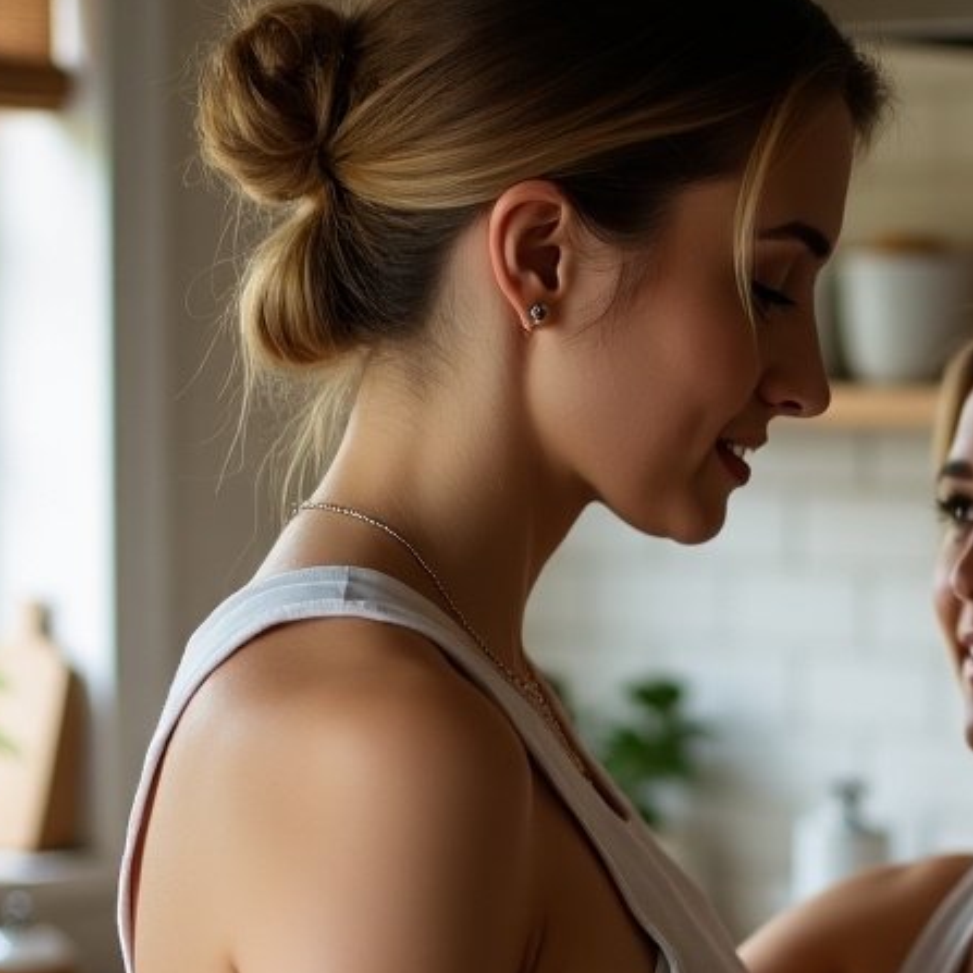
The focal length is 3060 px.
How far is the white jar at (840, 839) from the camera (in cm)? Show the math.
Edge pixels: (789, 884), (889, 838)
Real span: about 14.0 cm
Span in the image = sqrt((889 - 789)^2 + (884 - 838)^2) = 110 px
Distance = focal length * real span / span in the image = 3060 * 14.0 / 110 = 389.5 cm
